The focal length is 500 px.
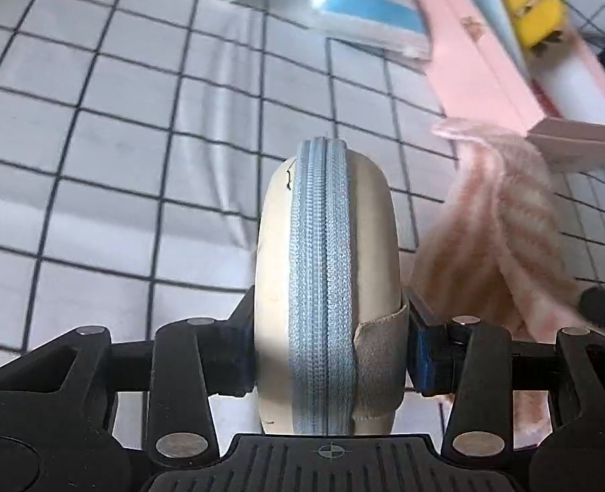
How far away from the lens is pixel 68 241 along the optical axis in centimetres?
17.8

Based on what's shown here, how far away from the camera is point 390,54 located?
0.329m

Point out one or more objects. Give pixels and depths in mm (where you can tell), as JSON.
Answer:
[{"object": "sock", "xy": [503, 219]}, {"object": "pink box", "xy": [490, 69], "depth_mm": 298}, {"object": "round beige pouch", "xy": [328, 270], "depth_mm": 112}, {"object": "blue face mask", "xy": [490, 2]}]

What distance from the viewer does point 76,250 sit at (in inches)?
7.00

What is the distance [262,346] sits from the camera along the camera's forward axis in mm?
112

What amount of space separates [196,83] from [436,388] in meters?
0.193

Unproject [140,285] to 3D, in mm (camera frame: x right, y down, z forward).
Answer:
(-61, 16, 185)

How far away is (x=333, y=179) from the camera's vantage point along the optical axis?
0.120m

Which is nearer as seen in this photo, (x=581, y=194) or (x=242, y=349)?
(x=242, y=349)

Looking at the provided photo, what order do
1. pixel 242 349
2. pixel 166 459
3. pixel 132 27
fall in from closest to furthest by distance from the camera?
pixel 166 459 → pixel 242 349 → pixel 132 27

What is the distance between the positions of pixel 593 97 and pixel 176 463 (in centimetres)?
45.8

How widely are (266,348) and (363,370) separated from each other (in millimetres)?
22

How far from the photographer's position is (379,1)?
29.9cm

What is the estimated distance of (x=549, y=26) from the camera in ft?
1.130

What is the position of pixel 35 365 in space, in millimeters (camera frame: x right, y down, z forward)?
(-47, 22, 78)

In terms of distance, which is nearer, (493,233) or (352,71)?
(493,233)

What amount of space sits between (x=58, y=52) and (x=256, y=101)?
10.5cm

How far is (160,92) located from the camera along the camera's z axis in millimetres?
226
